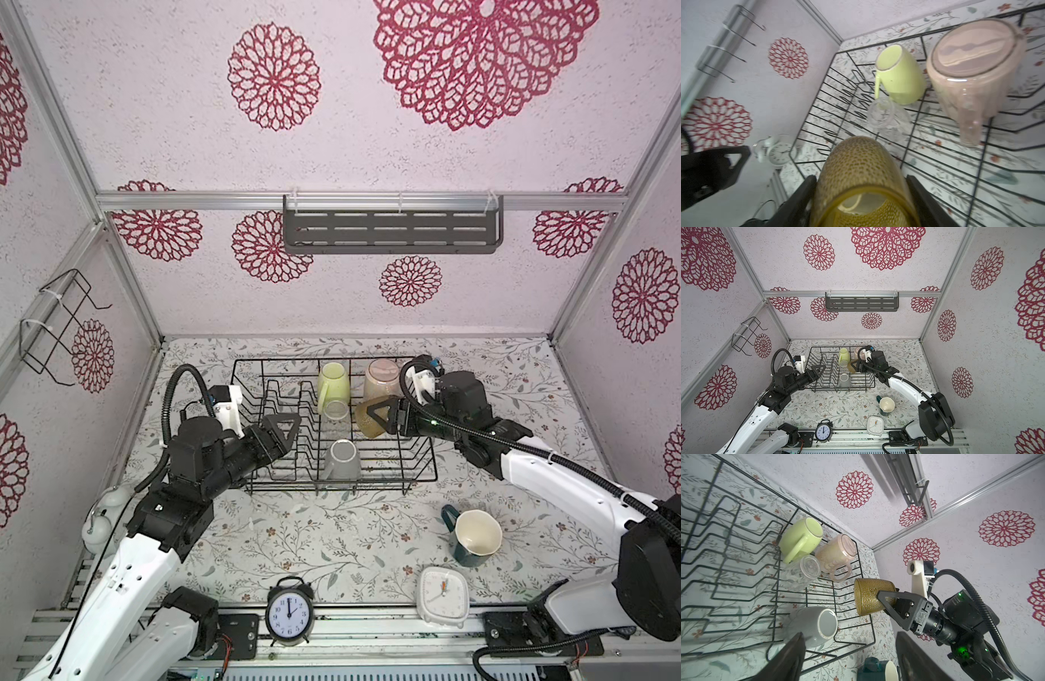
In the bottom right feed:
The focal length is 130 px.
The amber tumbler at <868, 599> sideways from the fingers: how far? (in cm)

2.6 right

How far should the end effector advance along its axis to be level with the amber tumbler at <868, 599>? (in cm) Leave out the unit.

12.5

